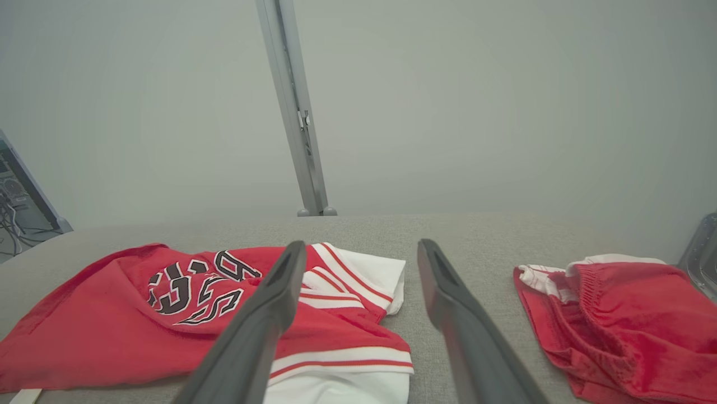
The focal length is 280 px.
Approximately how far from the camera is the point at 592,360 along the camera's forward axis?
0.610 feet

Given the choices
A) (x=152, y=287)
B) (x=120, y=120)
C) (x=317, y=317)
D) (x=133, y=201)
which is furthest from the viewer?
(x=133, y=201)

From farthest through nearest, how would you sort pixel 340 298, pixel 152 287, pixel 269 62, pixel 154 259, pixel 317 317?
pixel 269 62
pixel 154 259
pixel 152 287
pixel 340 298
pixel 317 317

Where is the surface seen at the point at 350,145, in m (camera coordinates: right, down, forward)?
(-0.014, -0.200, 0.691)

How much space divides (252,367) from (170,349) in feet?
0.77

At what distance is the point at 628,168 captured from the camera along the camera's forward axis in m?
0.61

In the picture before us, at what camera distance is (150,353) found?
0.23 metres

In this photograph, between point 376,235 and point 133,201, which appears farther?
point 133,201

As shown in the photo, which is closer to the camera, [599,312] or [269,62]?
[599,312]

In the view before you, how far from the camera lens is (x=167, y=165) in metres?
0.79

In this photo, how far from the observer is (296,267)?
91 mm

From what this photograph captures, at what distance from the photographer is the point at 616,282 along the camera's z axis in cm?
22.7

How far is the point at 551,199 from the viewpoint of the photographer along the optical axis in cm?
67.7

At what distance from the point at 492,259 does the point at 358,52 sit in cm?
50.5

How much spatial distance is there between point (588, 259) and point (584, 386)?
0.333 ft

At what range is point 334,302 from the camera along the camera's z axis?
9.22 inches

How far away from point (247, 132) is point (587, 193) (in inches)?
33.62

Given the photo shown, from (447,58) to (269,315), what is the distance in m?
0.65

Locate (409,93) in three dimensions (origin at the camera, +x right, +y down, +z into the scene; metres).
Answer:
(0.118, -0.291, 0.608)

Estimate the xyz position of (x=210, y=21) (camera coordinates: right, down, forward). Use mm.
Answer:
(-316, -442, 584)

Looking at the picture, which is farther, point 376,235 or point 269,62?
point 269,62

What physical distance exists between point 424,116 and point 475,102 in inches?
4.32

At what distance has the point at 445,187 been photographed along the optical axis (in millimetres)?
707
